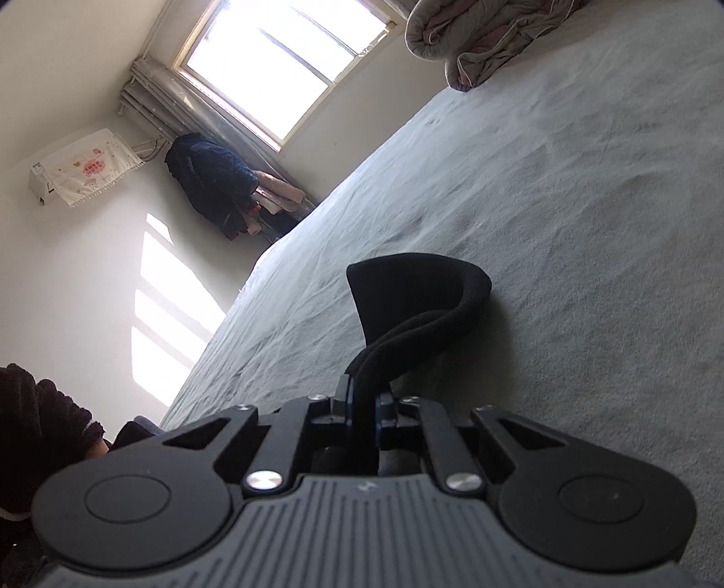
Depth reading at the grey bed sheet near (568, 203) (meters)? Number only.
0.17
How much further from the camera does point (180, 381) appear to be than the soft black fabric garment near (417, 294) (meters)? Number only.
1.66
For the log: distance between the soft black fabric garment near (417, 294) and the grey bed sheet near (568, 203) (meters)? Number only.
0.11
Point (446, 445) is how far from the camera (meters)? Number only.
0.07
